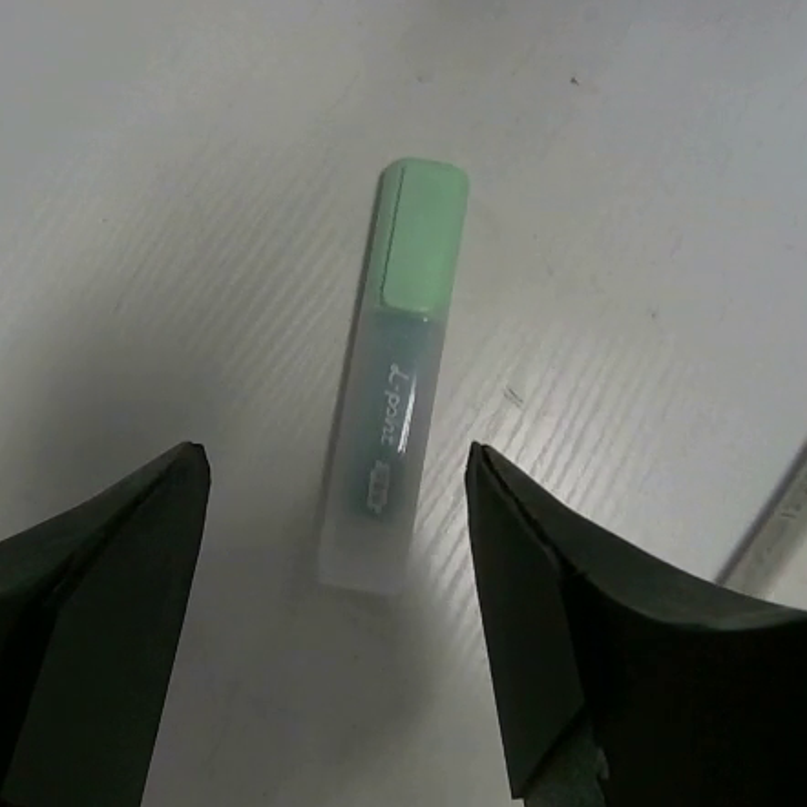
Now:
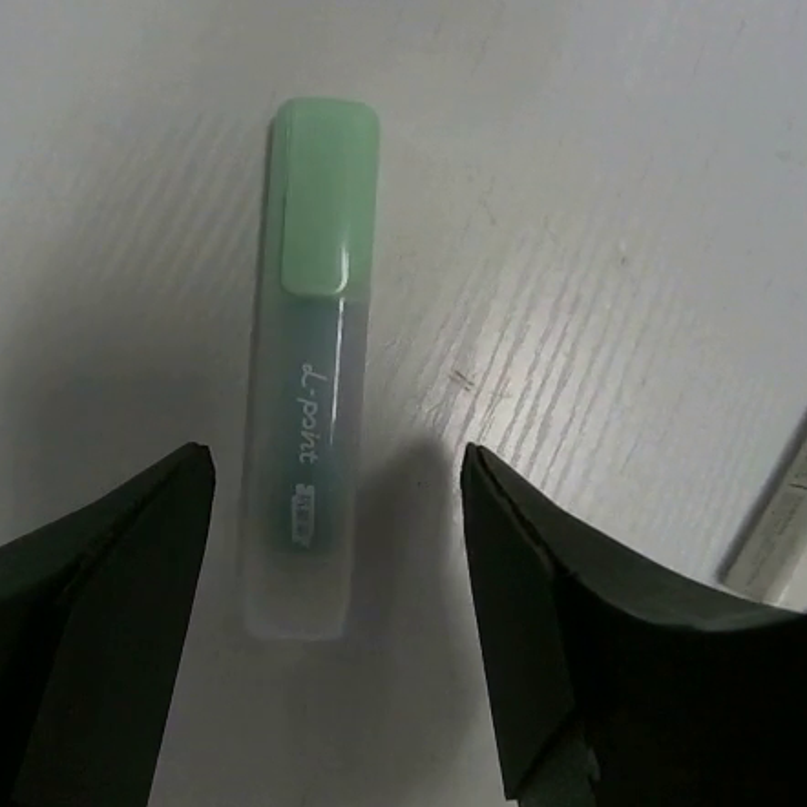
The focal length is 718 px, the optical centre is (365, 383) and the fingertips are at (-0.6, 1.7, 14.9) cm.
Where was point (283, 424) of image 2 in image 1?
[370, 411]
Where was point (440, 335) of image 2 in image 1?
[499, 358]
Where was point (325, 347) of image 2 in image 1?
[410, 353]
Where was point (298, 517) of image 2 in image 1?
[374, 488]
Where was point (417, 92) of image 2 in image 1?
[499, 165]
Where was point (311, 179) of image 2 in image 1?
[412, 220]
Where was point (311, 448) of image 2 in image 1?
[391, 432]
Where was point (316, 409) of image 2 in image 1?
[398, 402]
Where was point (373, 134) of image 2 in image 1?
[464, 191]
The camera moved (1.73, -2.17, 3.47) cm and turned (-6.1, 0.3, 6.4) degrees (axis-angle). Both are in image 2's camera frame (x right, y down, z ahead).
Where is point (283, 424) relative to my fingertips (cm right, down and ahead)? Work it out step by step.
Same point in image 1: (370, 411)
Lens distortion: small
Without the rotation = (370, 411) rotated by (6.1, -0.3, -6.4) degrees = (365, 334)
Parallax in y = 334 - 424 = -90 px
Pixels from centre = 334 - 383 = -49 px
Depth = (focal length * move down - pixels from centre * move ahead) / parallax = (718 * (-2.17) - (-49) * 3.47) / (-90) = (-1558.06 - (-170.03)) / (-90) = -1388.03 / (-90) = 15.4 cm
Right of the camera = (x - centre x) * depth / focal length = (283 - 365) * 15.4 / 718 = -1.8 cm
Down from the camera = (y - centre y) * depth / focal length = (424 - 383) * 15.4 / 718 = 0.9 cm
Offset = (right, down, depth) - fingertips = (-1.8, 0.9, 15.4) - (-0.6, 1.7, 14.9) = (-1.2, -0.8, 0.5) cm
Is that point where the fingertips would close? maybe
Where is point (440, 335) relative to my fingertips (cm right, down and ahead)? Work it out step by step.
Same point in image 1: (499, 358)
Lens distortion: small
Without the rotation = (499, 358) rotated by (6.1, -0.3, -6.4) degrees = (489, 266)
Parallax in y = 266 - 335 = -69 px
Pixels from centre = 266 - 383 = -117 px
Depth = (focal length * move down - pixels from centre * move ahead) / parallax = (718 * (-2.17) - (-117) * 3.47) / (-69) = (-1558.06 - (-405.99)) / (-69) = -1152.07 / (-69) = 16.7 cm
Right of the camera = (x - centre x) * depth / focal length = (440 - 365) * 16.7 / 718 = 1.7 cm
Down from the camera = (y - centre y) * depth / focal length = (335 - 383) * 16.7 / 718 = -1.1 cm
Offset = (right, down, depth) - fingertips = (1.7, -1.1, 16.7) - (-0.6, 1.7, 14.9) = (2.3, -2.8, 1.8) cm
Is that point where the fingertips would close? no
